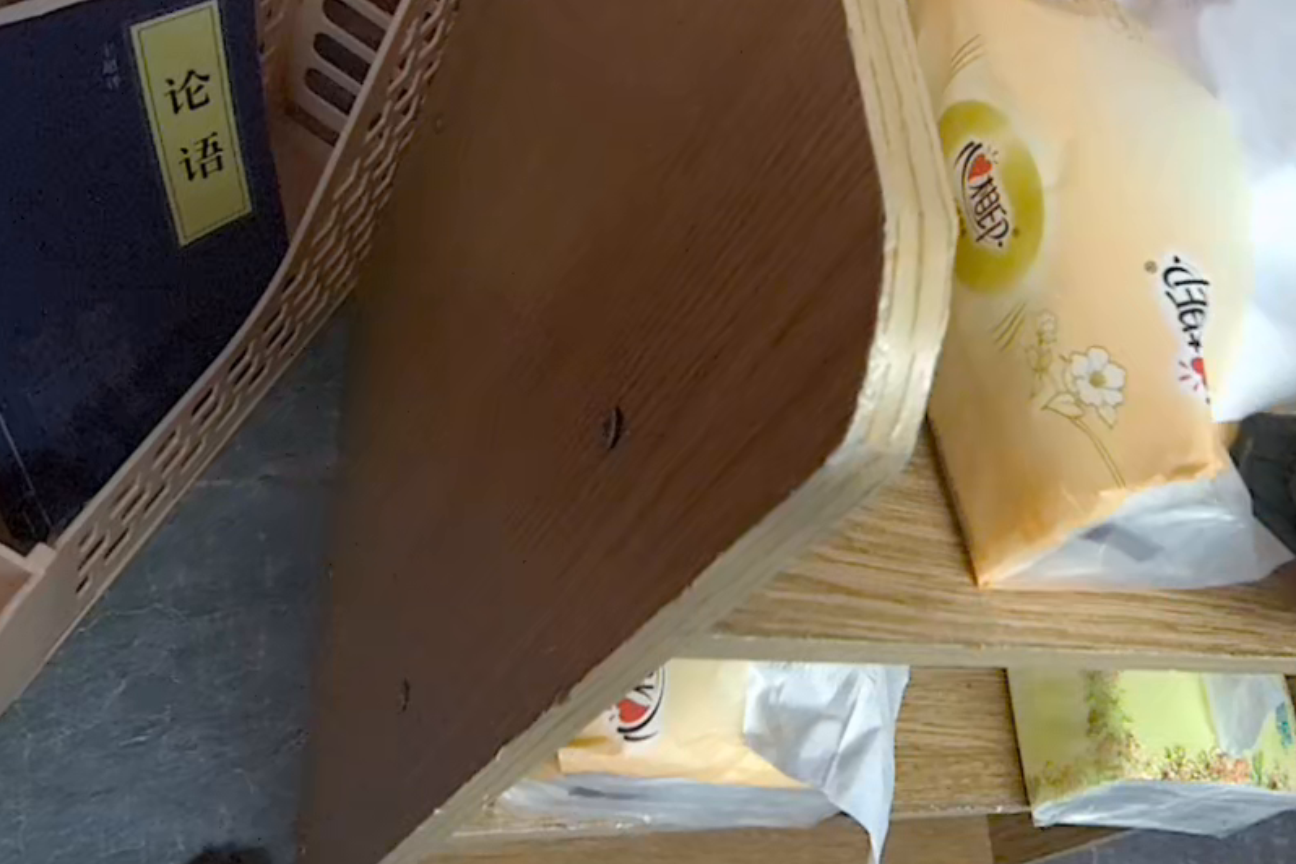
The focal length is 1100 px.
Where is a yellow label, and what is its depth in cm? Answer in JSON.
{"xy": [181, 54], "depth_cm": 38.2}
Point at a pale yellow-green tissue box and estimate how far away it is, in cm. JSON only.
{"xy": [1144, 751], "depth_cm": 33.9}
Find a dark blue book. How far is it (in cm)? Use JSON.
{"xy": [49, 148], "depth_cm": 35.9}
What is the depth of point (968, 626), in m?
0.20
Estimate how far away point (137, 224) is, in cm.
40.0
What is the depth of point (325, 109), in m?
0.54
